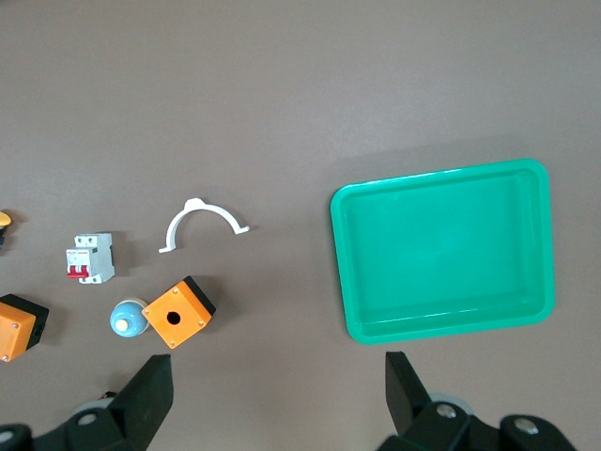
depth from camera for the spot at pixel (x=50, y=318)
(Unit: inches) 24.9 inches
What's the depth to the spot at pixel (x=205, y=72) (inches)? 22.1 inches
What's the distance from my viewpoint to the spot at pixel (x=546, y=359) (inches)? 24.0 inches
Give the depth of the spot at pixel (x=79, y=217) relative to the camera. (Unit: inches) 23.8 inches
